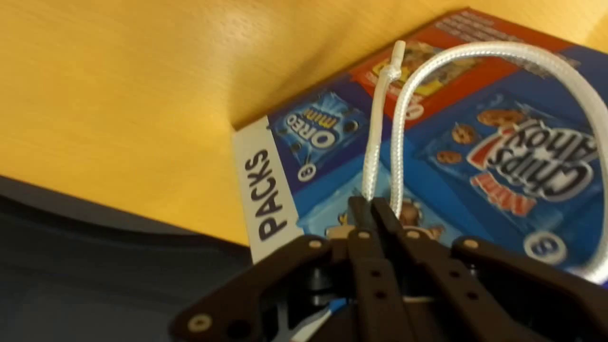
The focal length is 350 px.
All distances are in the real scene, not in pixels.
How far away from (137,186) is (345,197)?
0.256m

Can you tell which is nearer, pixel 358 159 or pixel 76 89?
pixel 358 159

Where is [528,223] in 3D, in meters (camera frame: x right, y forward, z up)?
(0.098, 0.153, -0.022)

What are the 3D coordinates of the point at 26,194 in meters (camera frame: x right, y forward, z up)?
(-0.359, 0.449, -0.027)

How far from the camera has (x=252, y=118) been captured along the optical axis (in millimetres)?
338

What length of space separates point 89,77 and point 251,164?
15.5 centimetres

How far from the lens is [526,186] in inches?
6.48

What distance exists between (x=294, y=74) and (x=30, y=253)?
396 mm

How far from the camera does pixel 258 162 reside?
27.3cm

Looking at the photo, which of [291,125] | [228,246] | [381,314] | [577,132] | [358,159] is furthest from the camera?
[228,246]

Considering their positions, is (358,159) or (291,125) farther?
(291,125)

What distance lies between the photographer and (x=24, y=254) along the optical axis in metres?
0.425

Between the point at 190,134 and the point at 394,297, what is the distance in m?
0.291

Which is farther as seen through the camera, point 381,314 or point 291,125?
point 291,125

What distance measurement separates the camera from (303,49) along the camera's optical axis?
0.305m

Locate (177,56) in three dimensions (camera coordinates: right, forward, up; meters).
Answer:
(-0.107, 0.291, 0.097)

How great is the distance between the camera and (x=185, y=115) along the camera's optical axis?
0.325 m

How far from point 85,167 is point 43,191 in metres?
0.167

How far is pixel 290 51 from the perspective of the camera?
0.305m

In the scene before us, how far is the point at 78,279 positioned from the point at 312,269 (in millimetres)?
446

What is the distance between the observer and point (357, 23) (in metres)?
0.300

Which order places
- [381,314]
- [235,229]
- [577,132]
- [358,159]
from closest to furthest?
[381,314] → [577,132] → [358,159] → [235,229]

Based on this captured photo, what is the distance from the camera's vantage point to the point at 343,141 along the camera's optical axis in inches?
9.42
